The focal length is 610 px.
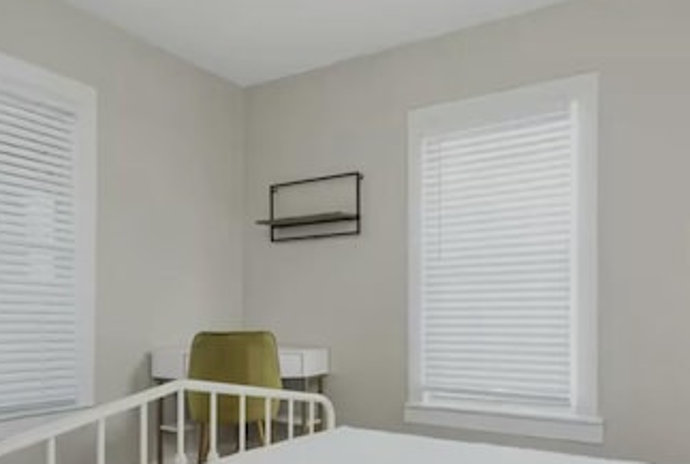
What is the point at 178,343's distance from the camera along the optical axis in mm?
3680

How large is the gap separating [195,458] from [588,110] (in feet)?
9.25

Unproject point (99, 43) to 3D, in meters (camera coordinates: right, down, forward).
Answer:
(-1.30, -0.98, 3.43)

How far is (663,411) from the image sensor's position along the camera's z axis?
8.52 feet

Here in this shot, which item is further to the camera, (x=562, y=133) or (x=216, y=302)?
(x=216, y=302)

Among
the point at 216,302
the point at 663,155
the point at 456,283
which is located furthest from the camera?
the point at 216,302

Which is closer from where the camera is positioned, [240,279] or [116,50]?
[116,50]

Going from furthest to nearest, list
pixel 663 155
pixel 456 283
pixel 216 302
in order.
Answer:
pixel 216 302 → pixel 456 283 → pixel 663 155

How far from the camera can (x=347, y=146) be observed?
3736mm

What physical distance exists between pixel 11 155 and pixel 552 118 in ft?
8.57

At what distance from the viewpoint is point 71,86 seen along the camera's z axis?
3.26 meters

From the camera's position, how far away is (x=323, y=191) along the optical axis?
3.81m

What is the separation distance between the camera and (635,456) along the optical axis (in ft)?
8.66

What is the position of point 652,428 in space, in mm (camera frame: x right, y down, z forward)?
(1389, 888, 2616)

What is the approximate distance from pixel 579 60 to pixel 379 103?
3.70ft

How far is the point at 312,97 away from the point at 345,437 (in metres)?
2.40

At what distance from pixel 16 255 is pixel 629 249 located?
9.44 feet

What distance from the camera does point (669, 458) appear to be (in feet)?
8.40

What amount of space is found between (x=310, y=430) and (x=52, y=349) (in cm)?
145

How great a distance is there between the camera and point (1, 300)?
9.41 ft

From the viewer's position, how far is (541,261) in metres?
3.01

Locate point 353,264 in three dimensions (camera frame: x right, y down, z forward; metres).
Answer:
(0.06, 0.20, 3.64)

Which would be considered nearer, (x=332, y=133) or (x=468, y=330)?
(x=468, y=330)
